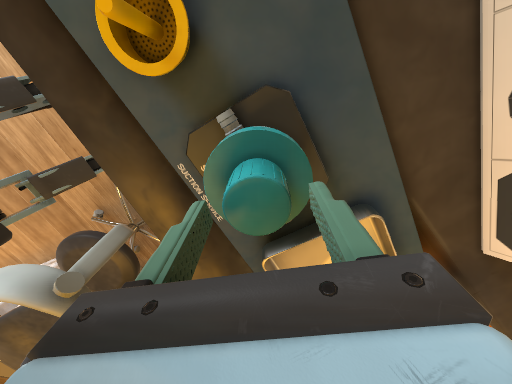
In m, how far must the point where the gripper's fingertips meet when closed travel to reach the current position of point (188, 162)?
0.121

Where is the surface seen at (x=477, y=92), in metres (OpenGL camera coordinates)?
(0.216, 0.097, -0.206)

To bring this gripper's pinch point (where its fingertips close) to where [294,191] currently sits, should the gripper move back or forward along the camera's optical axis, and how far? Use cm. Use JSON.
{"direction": "forward", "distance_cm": 2.8}

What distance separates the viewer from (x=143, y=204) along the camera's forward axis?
0.889ft

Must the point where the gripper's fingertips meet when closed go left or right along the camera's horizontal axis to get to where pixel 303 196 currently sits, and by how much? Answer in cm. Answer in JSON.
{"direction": "right", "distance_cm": 4.0}

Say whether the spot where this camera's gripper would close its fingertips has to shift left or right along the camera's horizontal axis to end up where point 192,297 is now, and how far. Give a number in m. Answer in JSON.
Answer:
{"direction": "left", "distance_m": 0.020}

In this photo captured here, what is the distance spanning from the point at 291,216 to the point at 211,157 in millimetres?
87

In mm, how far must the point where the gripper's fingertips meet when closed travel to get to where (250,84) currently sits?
121

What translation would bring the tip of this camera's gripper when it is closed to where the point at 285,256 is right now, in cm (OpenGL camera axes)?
(3.8, -7.9, -13.4)

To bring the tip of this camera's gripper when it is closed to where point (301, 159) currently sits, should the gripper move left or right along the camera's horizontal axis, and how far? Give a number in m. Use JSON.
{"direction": "right", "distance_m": 0.035}

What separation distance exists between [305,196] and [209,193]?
0.274 ft

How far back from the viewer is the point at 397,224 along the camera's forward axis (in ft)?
0.866

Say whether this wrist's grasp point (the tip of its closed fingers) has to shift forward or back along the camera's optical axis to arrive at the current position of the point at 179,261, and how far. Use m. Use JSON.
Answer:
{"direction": "back", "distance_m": 0.050}

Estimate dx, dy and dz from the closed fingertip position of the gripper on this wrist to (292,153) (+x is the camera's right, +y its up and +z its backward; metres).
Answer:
(0.027, 0.039, -0.014)

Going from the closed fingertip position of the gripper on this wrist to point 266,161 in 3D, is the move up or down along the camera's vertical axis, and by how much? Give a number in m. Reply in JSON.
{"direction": "up", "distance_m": 0.032}

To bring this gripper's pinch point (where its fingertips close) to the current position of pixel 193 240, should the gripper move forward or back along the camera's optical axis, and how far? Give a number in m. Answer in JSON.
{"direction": "back", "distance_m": 0.032}

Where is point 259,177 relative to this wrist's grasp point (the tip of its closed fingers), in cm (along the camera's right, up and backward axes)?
(0.1, 1.8, 1.8)

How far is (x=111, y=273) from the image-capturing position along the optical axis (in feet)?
3.097

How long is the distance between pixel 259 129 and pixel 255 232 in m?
0.077

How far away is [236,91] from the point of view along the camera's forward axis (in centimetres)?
20.4
